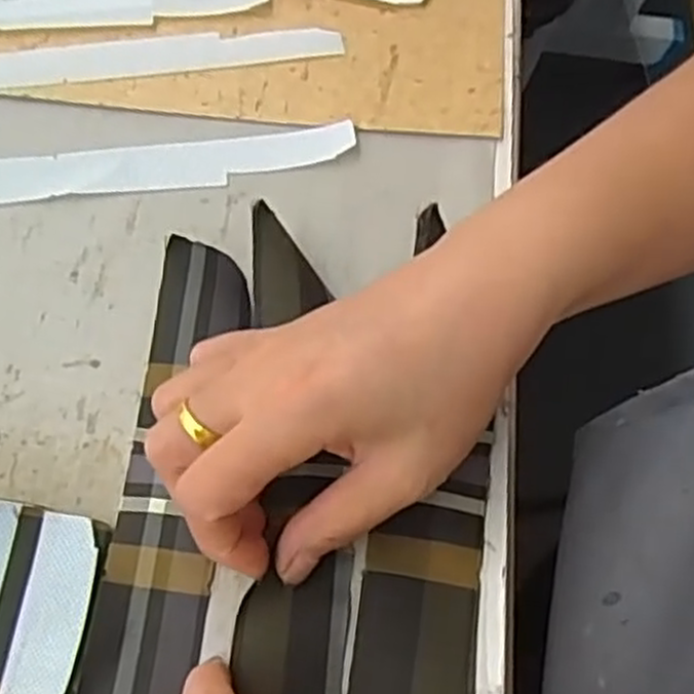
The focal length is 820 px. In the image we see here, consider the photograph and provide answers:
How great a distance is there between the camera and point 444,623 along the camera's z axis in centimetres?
25.6

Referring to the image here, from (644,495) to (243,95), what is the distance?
0.247 metres

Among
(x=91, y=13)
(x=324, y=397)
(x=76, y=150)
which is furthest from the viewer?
(x=91, y=13)

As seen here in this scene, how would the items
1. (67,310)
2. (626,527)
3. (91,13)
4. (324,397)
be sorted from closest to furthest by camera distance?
(324,397) → (626,527) → (67,310) → (91,13)

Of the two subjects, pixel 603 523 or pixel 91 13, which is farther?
pixel 91 13

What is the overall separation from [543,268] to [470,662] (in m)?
0.121

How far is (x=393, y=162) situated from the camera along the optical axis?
1.206 feet

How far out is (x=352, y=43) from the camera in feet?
1.338

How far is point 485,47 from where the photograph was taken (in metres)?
0.404

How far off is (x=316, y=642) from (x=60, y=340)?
0.151 m

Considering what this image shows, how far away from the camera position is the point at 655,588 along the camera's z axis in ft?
0.754

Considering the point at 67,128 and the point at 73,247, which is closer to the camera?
the point at 73,247

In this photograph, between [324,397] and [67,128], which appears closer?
[324,397]

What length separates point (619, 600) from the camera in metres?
0.242

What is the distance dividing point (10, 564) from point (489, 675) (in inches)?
6.16

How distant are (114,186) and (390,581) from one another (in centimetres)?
20.4

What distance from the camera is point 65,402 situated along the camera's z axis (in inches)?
11.60

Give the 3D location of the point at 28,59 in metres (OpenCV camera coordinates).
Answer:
(-0.152, -0.137, 0.389)

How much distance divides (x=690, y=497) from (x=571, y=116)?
1.391 meters

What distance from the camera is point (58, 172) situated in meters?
0.353

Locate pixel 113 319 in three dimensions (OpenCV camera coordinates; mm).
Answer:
(-92, -11, 317)

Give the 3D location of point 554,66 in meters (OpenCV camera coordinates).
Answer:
(0.344, -0.468, 1.466)

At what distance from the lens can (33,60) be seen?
0.389m
